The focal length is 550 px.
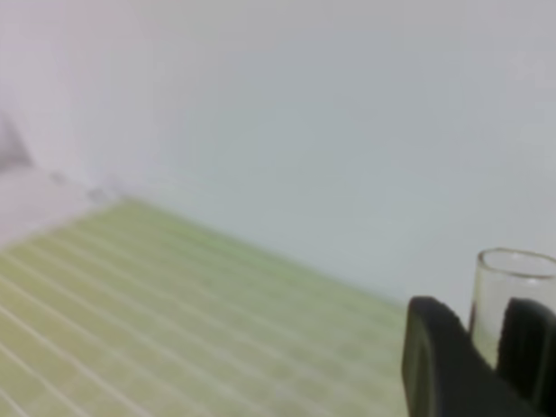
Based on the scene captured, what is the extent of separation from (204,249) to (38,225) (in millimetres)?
336

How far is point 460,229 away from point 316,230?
220 millimetres

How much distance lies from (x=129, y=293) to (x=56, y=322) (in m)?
0.106

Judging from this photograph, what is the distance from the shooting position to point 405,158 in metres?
0.673

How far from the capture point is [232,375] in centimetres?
61.4

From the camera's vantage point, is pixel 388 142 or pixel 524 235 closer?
pixel 524 235

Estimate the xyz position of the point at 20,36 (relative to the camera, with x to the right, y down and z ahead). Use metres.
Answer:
(-0.551, -0.368, 1.180)

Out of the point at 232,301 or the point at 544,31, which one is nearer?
the point at 544,31

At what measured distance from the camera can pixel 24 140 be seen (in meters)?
1.324

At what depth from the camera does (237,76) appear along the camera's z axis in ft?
2.673

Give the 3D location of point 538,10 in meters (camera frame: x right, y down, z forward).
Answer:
(0.242, -0.184, 0.524)

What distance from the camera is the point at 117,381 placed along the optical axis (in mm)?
604

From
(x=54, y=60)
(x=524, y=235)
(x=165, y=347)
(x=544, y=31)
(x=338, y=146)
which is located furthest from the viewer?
(x=54, y=60)

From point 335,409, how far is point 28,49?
1.010 metres

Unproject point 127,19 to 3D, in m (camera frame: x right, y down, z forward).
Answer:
(-0.255, -0.320, 0.940)

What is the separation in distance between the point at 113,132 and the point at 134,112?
0.092 meters

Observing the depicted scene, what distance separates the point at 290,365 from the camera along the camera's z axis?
24.77 inches

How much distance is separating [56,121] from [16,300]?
1.841 ft

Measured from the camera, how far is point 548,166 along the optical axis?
22.31 inches

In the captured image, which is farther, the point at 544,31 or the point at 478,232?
the point at 478,232

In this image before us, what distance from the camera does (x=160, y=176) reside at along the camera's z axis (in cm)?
102.0

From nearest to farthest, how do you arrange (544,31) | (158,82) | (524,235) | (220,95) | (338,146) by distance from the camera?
(544,31), (524,235), (338,146), (220,95), (158,82)

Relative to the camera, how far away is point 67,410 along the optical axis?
1.845 ft
